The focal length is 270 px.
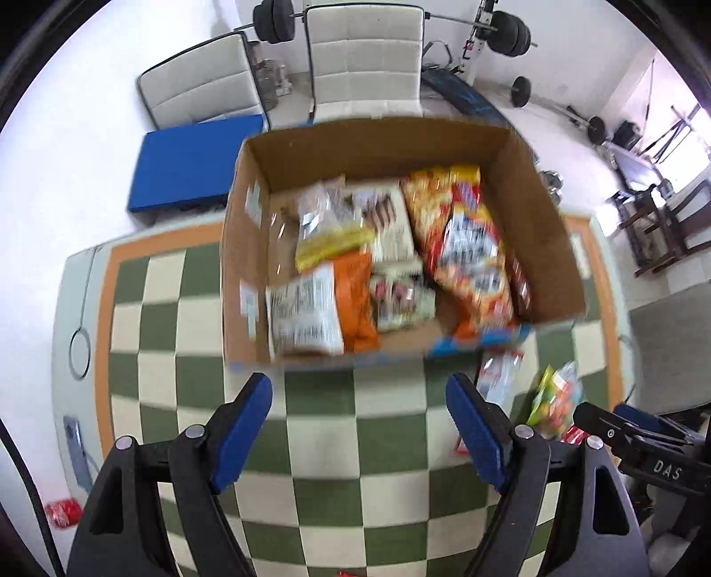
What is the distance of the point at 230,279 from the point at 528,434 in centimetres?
23.0

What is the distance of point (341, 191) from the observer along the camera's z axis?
11.91 inches

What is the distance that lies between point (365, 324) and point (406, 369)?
7.2 centimetres

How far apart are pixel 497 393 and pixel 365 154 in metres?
0.33

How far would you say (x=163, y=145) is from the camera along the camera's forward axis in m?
0.58

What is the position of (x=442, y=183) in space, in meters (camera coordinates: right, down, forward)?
(0.107, -0.149, 0.310)

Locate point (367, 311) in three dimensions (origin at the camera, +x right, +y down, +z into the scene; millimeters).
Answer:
(10, 10, 277)

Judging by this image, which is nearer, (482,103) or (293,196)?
(293,196)

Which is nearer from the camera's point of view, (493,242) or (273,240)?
(493,242)

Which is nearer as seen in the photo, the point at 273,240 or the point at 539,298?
the point at 539,298

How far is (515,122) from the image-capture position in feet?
4.45

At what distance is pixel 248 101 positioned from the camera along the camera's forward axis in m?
0.63

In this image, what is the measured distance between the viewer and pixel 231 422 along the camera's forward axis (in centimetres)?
6.9

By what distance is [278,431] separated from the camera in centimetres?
27.2

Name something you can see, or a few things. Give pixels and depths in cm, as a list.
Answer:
- orange pack (358, 306): 26.7 cm
- green checkered table (391, 435): 27.1 cm
- white pack (305, 318): 25.0 cm
- cardboard box (249, 249): 26.3 cm
- blue mat (191, 160): 60.7 cm

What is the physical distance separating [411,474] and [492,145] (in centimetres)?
41.5

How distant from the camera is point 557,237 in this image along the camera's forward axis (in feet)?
0.74

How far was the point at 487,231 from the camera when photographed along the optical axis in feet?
0.91
